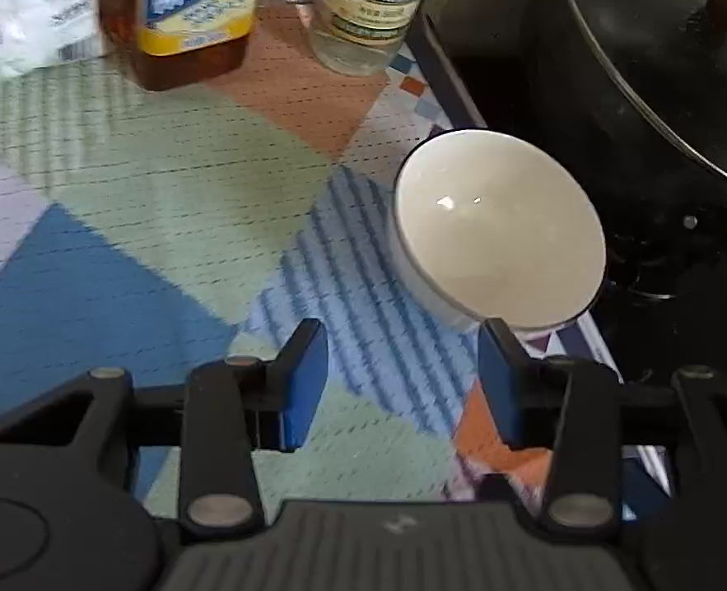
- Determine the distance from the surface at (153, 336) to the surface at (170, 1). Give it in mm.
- 179 millimetres
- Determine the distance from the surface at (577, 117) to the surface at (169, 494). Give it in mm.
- 321 millimetres
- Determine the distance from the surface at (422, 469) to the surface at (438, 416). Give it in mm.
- 31 millimetres
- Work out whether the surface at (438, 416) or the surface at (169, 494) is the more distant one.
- the surface at (438, 416)
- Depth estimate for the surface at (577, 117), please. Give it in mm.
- 364 millimetres
